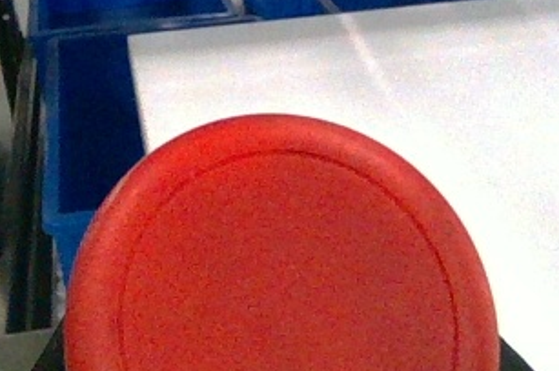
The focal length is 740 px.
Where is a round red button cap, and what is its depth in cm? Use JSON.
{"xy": [283, 311], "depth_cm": 6.7}
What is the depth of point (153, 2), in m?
1.554
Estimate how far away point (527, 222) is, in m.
0.451
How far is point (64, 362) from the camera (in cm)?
6.8
